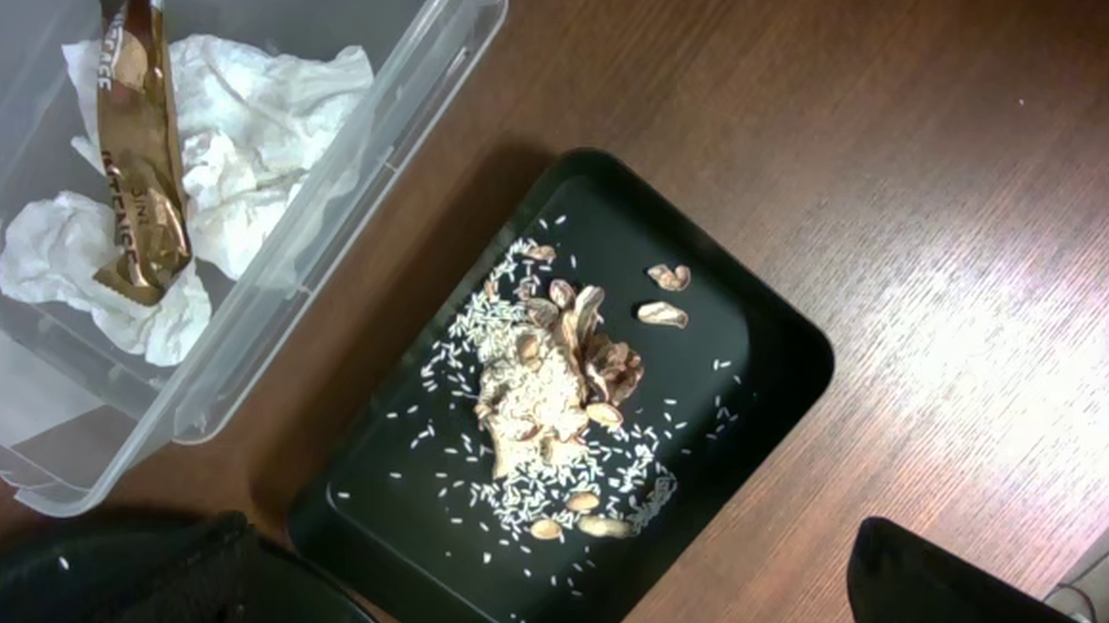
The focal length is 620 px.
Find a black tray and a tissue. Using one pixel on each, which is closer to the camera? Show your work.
Black tray: at (746, 390), depth: about 36.6 cm
Tissue: at (75, 264), depth: about 31.8 cm
Depths: 31.8 < 36.6
Answer: tissue
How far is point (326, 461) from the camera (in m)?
0.37
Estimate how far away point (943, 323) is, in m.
0.37
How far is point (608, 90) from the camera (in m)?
0.34
